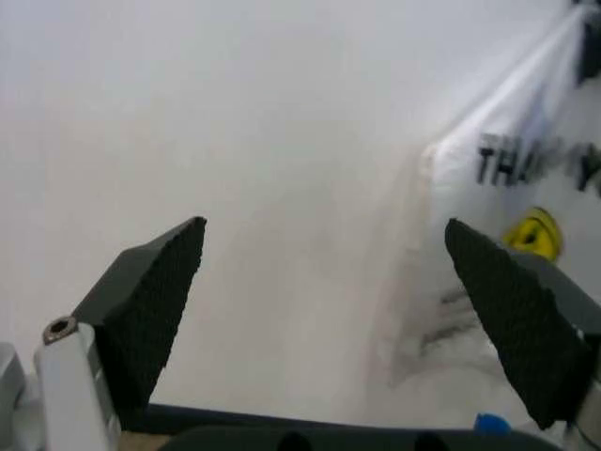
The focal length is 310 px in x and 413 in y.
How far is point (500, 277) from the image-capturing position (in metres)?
0.092

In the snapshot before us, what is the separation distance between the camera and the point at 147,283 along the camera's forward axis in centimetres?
8.1

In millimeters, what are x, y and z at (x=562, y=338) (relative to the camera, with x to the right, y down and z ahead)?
(63, 20, 72)

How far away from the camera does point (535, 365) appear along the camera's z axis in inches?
3.16

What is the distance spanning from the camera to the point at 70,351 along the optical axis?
0.064 m

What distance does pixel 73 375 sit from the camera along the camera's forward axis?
0.061 meters

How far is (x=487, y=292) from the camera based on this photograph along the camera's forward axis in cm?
9.8

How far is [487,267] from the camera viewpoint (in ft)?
0.320

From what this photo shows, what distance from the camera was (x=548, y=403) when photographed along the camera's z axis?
7.7 cm

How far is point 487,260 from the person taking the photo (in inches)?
3.84
